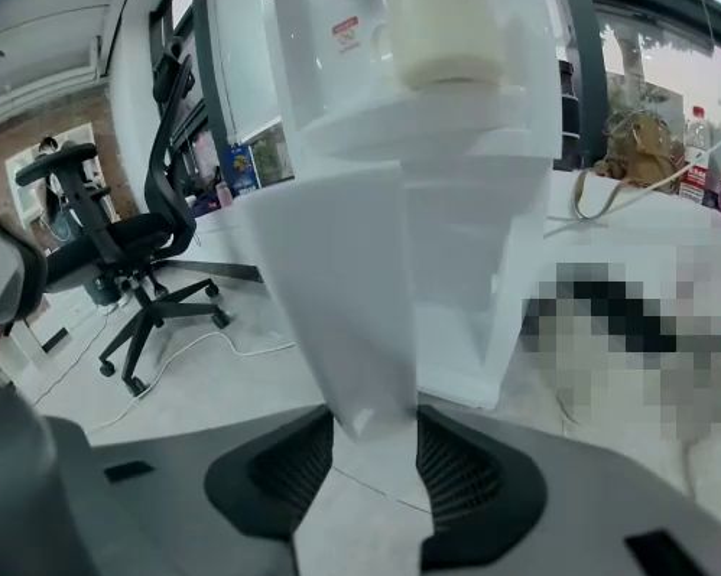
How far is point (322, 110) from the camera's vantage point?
0.230 m

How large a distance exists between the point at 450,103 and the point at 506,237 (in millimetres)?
152

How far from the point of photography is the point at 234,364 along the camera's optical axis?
584mm

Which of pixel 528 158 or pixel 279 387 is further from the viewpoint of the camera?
pixel 279 387

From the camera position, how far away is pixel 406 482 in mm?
266

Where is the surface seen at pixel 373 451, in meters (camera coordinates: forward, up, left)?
(0.325, -0.286, -0.020)

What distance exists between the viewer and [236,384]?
0.516 meters

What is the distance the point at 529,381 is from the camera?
354mm

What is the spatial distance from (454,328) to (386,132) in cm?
37.5

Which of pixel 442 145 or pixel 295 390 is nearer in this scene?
pixel 442 145

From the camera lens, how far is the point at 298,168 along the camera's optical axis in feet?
0.870

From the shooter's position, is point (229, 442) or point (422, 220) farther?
point (422, 220)

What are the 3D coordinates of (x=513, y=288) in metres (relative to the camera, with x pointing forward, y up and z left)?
(0.234, 0.002, -0.189)

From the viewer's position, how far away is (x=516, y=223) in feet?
0.643

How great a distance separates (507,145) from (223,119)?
1.637 meters

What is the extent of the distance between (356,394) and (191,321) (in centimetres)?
109.1

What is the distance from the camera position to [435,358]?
1.308 ft

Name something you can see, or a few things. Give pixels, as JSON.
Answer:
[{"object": "flat white cabinet door", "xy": [370, 300]}, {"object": "white plastic water dispenser", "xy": [487, 234]}, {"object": "black wheeled office chair", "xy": [126, 249]}]
